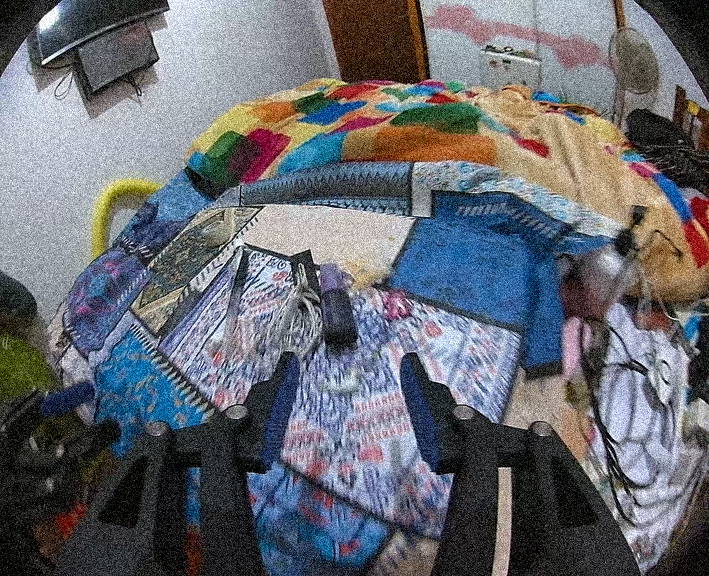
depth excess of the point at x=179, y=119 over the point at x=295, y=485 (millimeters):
836
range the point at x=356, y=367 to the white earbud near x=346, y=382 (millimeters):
14
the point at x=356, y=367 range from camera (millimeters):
203
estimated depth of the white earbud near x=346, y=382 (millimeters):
197
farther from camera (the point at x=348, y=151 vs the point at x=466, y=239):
point at x=348, y=151
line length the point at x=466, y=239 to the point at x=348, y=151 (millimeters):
234
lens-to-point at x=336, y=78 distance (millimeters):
2080
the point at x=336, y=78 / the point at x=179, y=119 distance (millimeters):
1803
